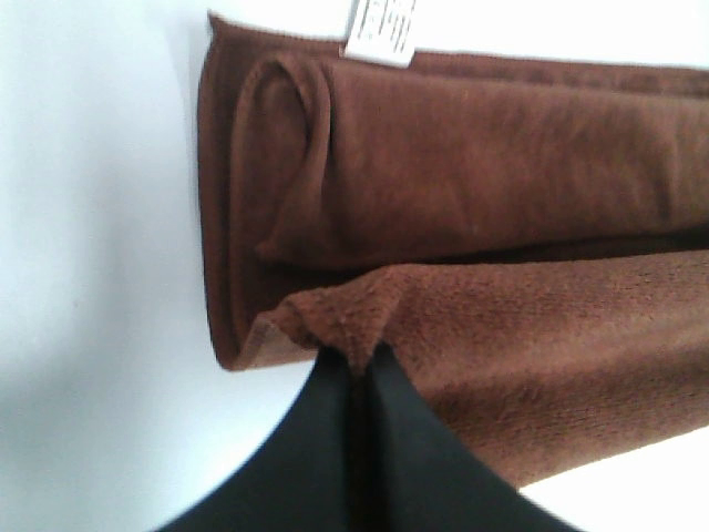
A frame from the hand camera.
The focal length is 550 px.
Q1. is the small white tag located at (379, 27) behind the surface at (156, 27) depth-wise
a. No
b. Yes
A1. b

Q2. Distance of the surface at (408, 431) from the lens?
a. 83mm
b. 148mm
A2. a

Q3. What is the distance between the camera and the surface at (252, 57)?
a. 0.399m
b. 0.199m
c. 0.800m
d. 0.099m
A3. b

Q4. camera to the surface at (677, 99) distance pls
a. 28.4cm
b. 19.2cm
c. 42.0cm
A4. a

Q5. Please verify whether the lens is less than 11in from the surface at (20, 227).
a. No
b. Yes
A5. b

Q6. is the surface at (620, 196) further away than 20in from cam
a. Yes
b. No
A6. b

